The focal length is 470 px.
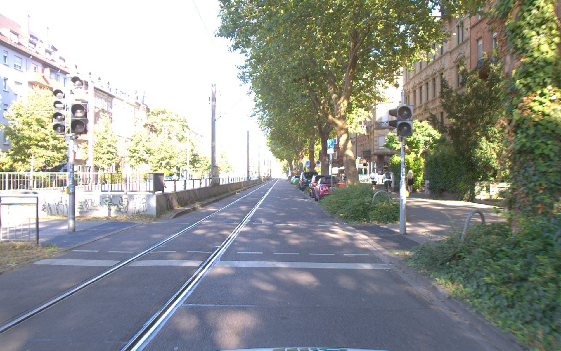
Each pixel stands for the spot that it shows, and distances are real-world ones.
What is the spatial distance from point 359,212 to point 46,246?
378 inches

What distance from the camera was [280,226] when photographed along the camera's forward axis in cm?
1343

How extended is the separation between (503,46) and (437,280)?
327cm

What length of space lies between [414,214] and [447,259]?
1058 cm

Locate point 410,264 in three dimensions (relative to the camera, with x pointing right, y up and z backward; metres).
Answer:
(1.99, -1.39, -7.48)

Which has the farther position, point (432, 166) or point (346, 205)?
point (432, 166)

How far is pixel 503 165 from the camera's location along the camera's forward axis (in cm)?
671

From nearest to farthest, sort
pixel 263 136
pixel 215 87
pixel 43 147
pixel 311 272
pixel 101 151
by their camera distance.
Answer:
pixel 311 272, pixel 215 87, pixel 43 147, pixel 101 151, pixel 263 136

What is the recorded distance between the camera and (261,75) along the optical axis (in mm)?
38562

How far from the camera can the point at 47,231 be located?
36.3 ft

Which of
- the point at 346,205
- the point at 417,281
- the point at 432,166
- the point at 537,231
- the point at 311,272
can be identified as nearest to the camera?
the point at 537,231

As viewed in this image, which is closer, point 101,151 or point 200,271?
point 200,271

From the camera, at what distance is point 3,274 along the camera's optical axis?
633 centimetres

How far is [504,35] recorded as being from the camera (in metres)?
6.68

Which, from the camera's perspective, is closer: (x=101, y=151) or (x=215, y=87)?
(x=215, y=87)

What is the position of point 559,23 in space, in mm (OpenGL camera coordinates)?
(3610, 1874, -6219)

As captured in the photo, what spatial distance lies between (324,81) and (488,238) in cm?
1875

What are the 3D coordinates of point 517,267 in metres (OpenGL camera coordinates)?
(2.57, -1.00, -5.23)

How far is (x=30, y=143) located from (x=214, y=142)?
2041 cm

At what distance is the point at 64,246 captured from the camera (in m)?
8.92

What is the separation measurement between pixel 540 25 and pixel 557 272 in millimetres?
3481

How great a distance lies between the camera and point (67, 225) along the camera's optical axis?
1220 cm

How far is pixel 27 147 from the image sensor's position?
4175 cm
